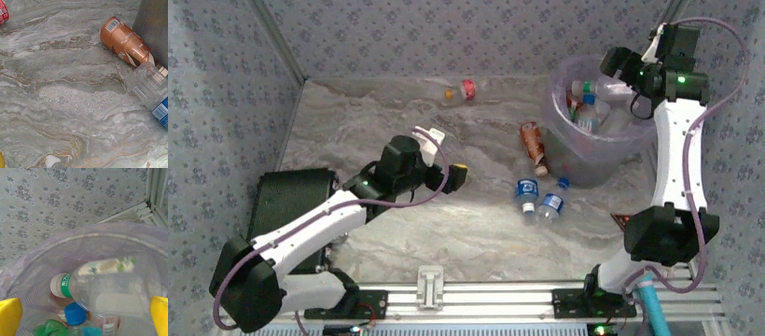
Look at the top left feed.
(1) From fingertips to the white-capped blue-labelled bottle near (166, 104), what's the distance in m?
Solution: Around 0.229 m to the white-capped blue-labelled bottle near (166, 104).
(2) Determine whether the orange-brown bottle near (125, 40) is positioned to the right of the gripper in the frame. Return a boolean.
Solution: True
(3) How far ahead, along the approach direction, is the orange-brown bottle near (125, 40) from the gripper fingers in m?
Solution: Estimated 0.298 m.
